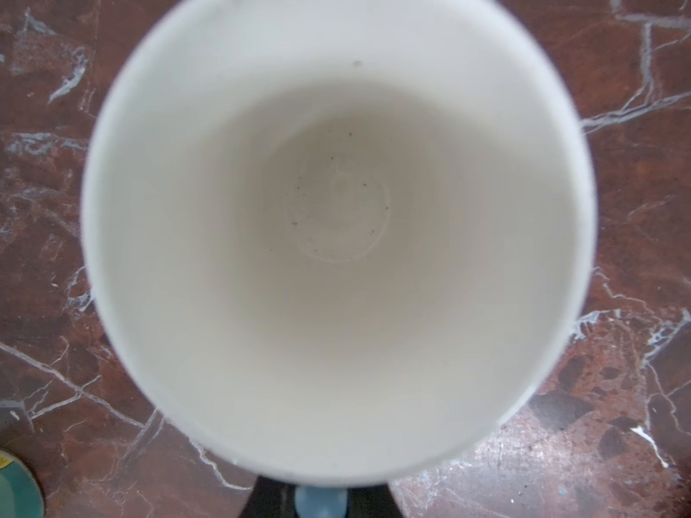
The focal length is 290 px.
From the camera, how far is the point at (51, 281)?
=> 18.0 centimetres
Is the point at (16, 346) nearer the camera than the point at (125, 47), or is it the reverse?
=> the point at (125, 47)
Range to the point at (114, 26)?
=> 15.5 centimetres
